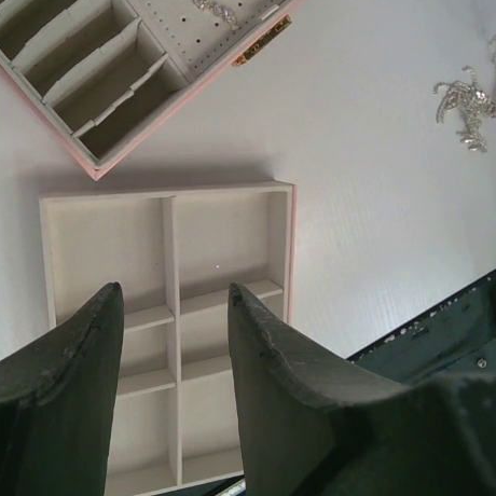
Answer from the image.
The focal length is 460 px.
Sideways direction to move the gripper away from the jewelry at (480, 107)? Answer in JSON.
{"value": "left"}
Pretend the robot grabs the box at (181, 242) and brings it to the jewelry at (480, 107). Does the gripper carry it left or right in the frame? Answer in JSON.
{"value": "right"}
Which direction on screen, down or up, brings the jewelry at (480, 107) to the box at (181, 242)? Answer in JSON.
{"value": "down"}
